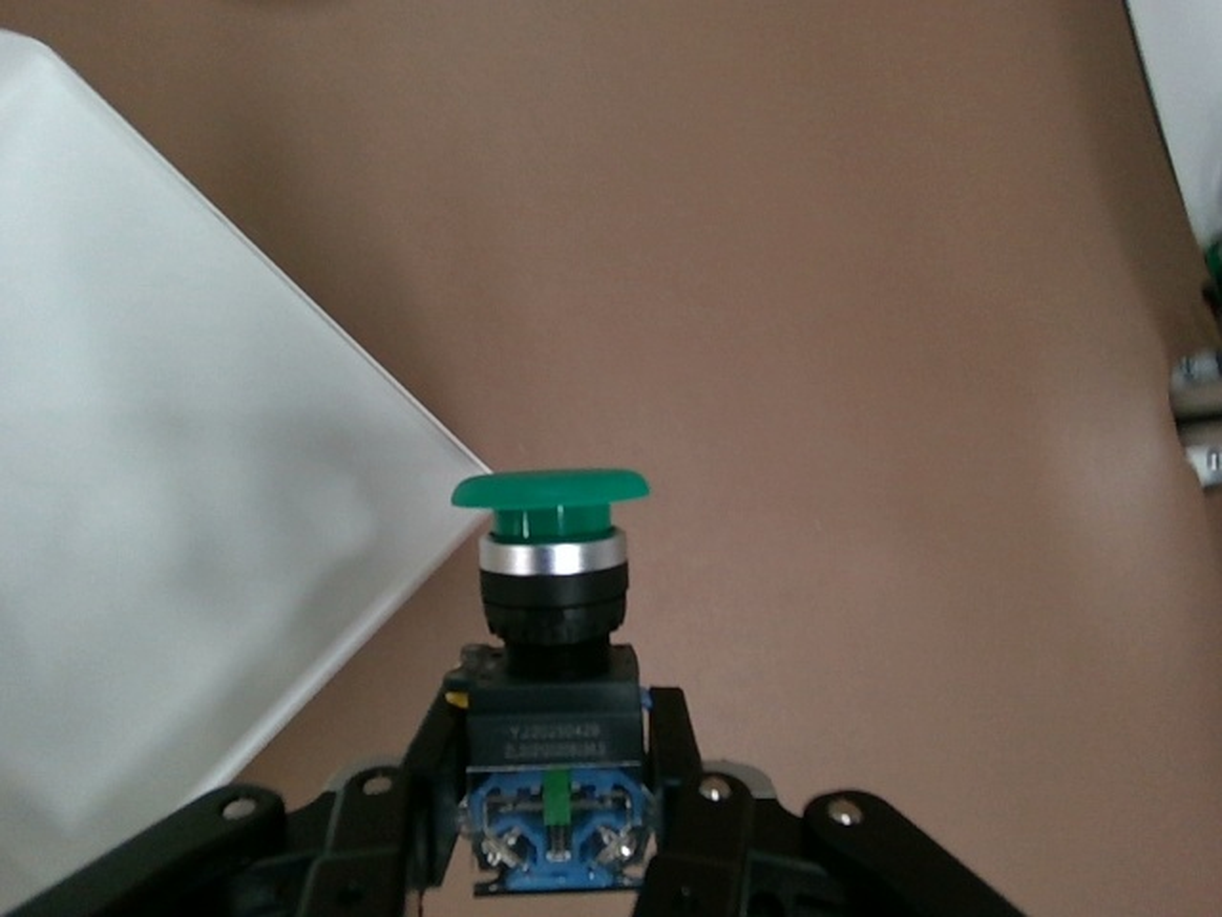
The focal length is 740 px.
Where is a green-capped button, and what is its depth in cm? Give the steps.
Pixel: (541, 507)
Edge pixels: (549, 470), (551, 540)
Size in pixels = √((551 - 549)² + (540 - 470)²) = 70 px
Real size ≈ 1.3 cm
Depth = focal length × real size / size in pixels = 740 × 1.3 / 70 = 13.7 cm
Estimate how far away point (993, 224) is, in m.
0.42
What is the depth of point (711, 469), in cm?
39.5
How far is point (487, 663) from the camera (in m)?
0.14
